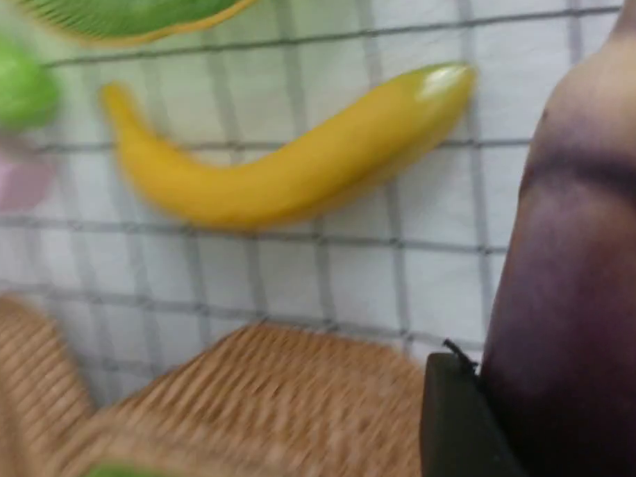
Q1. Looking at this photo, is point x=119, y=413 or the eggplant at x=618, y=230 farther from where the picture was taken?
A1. point x=119, y=413

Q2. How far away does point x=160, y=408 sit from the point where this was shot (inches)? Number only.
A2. 9

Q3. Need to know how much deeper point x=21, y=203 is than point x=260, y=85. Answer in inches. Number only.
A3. 3

